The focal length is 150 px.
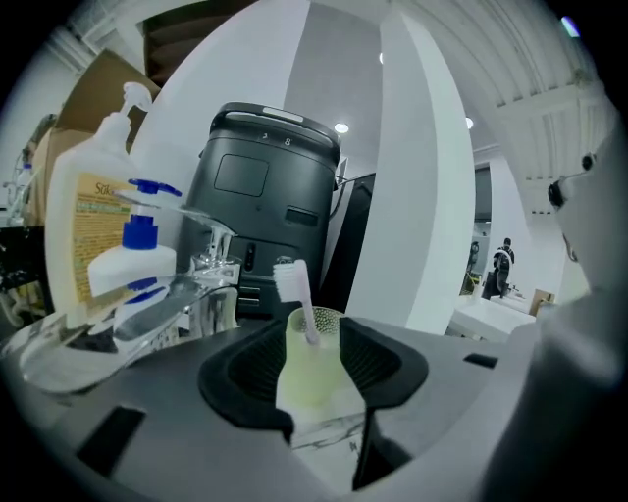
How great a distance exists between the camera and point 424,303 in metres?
0.257

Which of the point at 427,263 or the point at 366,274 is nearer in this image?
the point at 427,263

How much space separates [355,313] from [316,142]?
1.944ft

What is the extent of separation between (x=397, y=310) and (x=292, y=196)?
0.442m

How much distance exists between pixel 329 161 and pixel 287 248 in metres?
0.366

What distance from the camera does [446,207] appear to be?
24.3cm

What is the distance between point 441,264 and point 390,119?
50.6 cm

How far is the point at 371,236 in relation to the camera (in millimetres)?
420

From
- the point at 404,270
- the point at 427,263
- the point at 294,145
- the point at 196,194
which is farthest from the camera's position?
the point at 294,145

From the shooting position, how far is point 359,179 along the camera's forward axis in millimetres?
763

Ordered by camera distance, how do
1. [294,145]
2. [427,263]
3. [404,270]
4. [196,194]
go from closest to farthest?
[427,263] → [404,270] → [196,194] → [294,145]

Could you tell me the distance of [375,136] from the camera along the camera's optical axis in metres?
4.607

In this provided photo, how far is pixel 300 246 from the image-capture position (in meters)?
0.507

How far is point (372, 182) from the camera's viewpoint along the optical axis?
0.664m

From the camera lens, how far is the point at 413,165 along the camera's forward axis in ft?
0.963

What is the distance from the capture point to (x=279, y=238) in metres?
0.477

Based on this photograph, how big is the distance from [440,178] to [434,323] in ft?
1.060

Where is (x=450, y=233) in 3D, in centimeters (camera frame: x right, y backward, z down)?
(29.7, -25.4, -3.2)

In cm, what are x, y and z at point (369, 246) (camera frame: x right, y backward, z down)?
(16.3, -42.1, -0.6)

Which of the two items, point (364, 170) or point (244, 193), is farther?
point (364, 170)

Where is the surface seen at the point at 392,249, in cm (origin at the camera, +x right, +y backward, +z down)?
(18.9, -33.4, 0.3)

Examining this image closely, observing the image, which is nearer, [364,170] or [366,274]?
[366,274]

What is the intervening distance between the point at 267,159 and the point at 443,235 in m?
0.529
